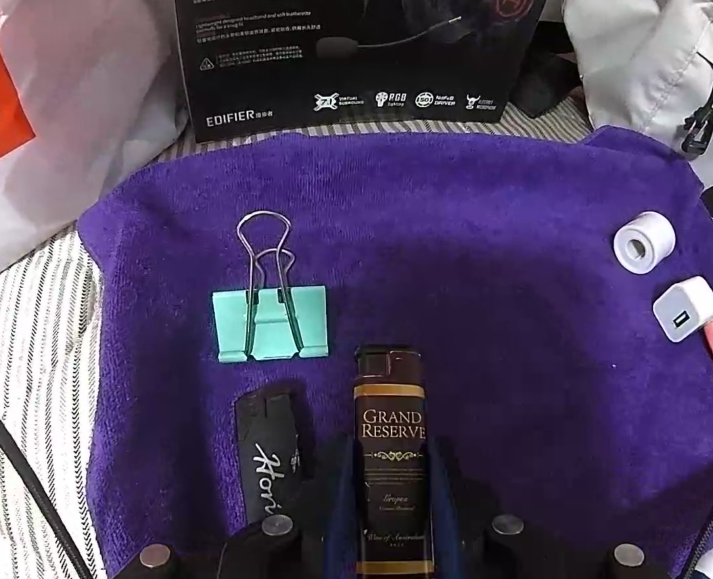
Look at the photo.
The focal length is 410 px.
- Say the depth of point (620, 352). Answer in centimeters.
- 16.1 centimeters
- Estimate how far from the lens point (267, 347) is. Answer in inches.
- 5.7 inches
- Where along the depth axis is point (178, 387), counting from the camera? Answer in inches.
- 5.1 inches
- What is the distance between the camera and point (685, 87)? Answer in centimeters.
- 17.0 centimeters
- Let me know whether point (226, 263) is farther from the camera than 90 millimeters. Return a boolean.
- true
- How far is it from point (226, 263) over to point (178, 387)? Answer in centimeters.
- 5.9 centimeters
